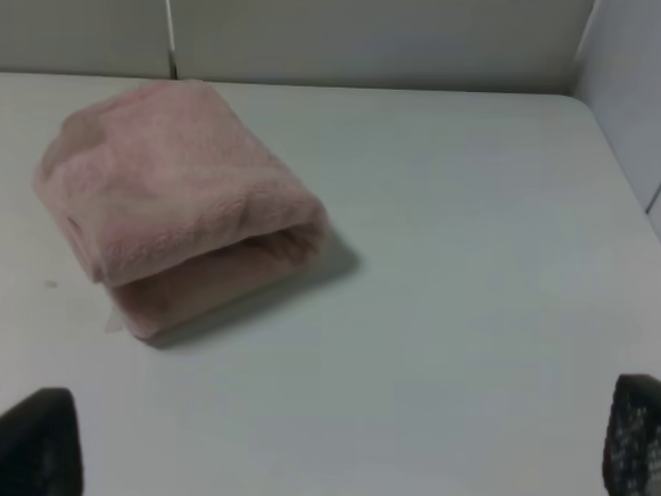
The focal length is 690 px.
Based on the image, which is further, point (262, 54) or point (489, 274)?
point (262, 54)

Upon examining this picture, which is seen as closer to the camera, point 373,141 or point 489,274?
point 489,274

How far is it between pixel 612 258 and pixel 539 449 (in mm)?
193

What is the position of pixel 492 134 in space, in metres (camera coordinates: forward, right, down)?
(0.658, 0.152, -0.107)

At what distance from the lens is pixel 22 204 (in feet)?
1.76

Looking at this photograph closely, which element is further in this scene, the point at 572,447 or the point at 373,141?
the point at 373,141

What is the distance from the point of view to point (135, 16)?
2.182 ft

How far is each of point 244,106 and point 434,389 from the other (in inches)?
13.63

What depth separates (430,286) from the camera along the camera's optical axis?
0.51 meters

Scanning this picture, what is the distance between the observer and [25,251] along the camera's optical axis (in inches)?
19.81

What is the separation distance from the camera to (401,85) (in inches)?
29.09

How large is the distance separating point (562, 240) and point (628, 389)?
473 millimetres

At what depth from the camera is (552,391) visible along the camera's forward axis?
45.2 cm

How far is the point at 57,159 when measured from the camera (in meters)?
0.50

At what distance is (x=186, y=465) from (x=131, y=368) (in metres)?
0.08

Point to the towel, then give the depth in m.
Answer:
[172, 196], 0.452 m

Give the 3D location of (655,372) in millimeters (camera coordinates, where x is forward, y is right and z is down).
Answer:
(471, 218, 84)

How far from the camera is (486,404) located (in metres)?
0.44
